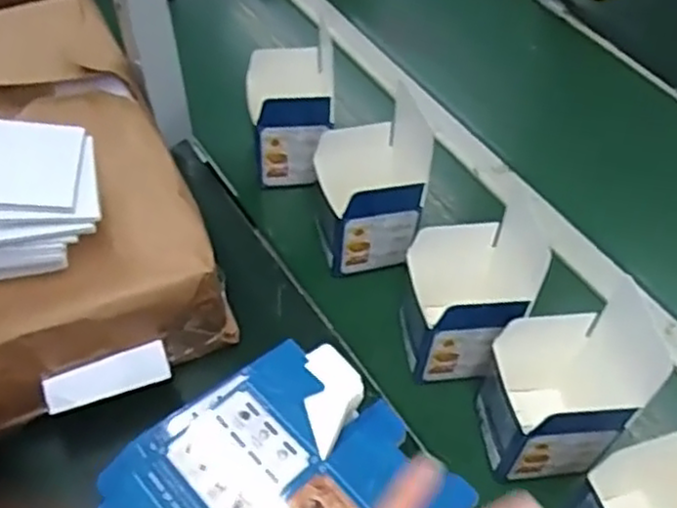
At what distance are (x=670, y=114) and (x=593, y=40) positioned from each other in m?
0.14

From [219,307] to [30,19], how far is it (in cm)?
33.2

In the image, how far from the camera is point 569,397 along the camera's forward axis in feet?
2.16

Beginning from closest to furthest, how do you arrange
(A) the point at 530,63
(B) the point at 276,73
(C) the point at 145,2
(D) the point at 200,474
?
(D) the point at 200,474
(C) the point at 145,2
(B) the point at 276,73
(A) the point at 530,63

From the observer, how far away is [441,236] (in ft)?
2.03

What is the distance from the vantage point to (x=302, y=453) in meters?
0.45

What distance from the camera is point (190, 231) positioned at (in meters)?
0.61

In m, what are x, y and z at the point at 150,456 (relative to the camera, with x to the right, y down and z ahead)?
(-0.120, 0.129, 0.452)

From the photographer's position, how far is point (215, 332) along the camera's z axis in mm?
638

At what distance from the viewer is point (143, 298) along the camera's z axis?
1.859 ft

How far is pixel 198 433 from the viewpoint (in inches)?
18.03

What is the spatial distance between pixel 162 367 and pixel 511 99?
0.58 meters

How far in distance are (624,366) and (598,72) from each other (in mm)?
422

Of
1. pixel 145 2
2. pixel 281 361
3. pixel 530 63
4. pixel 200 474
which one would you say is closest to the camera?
pixel 200 474

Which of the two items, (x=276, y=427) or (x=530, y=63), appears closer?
(x=276, y=427)

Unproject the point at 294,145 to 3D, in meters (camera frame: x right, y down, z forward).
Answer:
(-0.045, -0.111, 0.736)

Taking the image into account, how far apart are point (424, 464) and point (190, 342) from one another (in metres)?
0.34

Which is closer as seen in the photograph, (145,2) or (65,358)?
(65,358)

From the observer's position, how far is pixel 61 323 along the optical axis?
55.6 centimetres

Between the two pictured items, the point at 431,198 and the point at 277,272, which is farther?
the point at 431,198

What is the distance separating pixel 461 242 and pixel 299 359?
204mm

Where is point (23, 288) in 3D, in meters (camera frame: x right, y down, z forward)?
(-0.259, 0.029, 0.585)

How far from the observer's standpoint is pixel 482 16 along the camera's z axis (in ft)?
3.29
